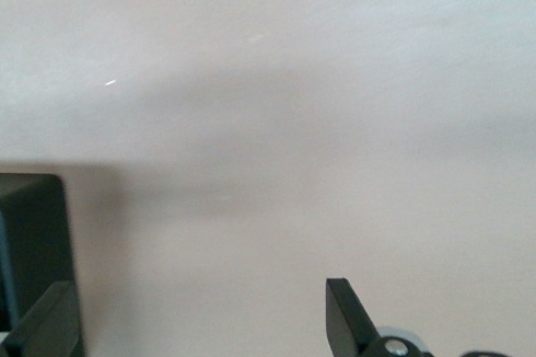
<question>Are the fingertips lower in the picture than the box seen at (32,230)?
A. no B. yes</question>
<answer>B.</answer>
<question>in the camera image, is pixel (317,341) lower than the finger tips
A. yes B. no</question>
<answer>A.</answer>
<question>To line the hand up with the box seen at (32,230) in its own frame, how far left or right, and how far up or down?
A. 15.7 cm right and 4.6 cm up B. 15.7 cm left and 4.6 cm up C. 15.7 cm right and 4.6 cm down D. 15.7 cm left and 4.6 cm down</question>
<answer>D.</answer>
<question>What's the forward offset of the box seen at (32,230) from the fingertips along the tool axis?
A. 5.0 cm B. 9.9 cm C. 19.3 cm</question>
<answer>C.</answer>
